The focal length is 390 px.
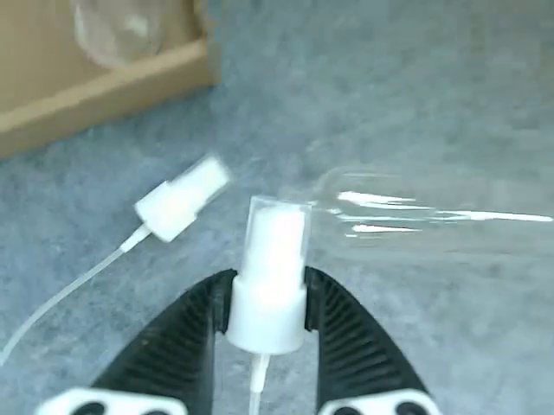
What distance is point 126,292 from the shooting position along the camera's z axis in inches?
7.21

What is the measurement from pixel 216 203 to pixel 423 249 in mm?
101

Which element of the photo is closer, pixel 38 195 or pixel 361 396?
pixel 361 396

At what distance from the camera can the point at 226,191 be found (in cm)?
18.2

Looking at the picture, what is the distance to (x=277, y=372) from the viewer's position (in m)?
0.187

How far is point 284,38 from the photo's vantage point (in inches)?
7.05

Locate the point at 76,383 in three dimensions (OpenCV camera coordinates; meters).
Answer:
(-0.099, 0.083, 0.184)

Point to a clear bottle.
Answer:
(433, 216)

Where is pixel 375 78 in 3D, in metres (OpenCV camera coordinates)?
(0.041, -0.060, 0.181)

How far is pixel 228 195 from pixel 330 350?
106mm

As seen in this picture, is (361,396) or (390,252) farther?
(390,252)

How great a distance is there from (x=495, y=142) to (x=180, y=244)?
156 mm

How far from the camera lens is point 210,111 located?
180 mm

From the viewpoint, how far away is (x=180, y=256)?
183 mm

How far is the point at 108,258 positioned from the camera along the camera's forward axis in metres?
0.182

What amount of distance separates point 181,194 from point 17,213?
0.081 meters

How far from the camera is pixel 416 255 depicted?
18.6cm
